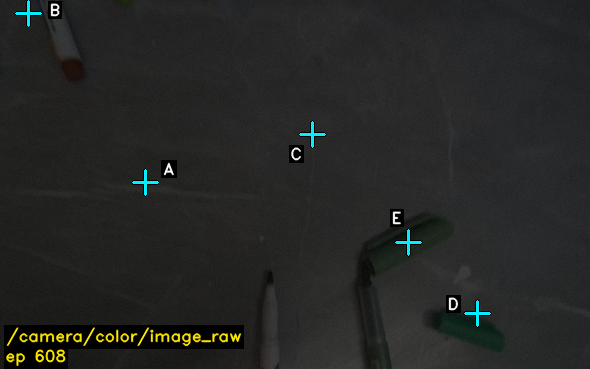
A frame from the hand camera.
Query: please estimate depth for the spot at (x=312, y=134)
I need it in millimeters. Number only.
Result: 214
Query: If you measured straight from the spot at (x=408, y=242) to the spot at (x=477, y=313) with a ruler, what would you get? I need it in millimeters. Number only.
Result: 63
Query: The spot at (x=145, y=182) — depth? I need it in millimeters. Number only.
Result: 192
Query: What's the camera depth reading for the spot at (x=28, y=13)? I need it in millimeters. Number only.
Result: 204
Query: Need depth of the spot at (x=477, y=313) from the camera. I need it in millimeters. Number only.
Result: 205
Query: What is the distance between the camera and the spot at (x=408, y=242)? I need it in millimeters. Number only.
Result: 200
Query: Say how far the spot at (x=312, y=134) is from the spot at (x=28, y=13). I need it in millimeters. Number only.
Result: 165
